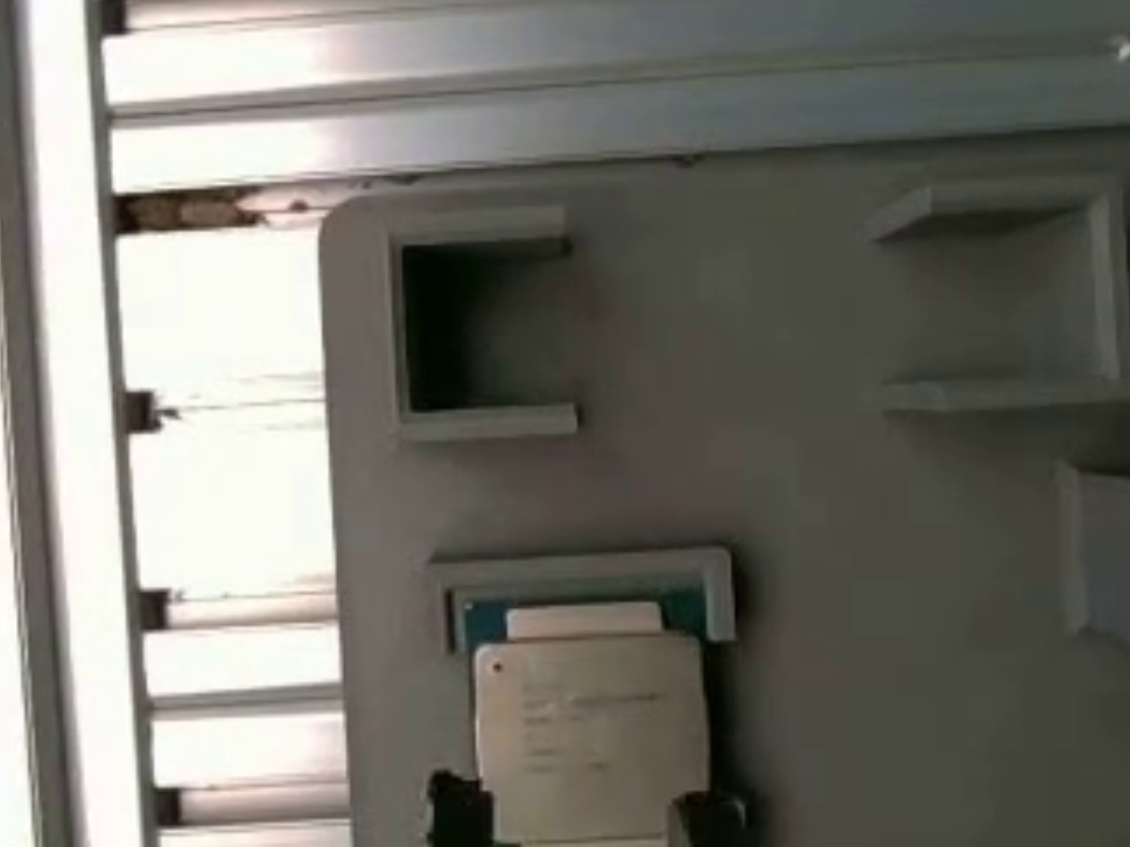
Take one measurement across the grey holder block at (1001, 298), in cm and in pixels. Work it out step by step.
Actual size ≈ 3.8 cm
Opposite edges: (994, 179), (1008, 406)
Size in pixels = √((1008 − 994)² + (406 − 179)²) = 227 px
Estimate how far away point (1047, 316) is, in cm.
25.5
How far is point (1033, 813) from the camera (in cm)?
27.0
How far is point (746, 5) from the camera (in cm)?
27.7
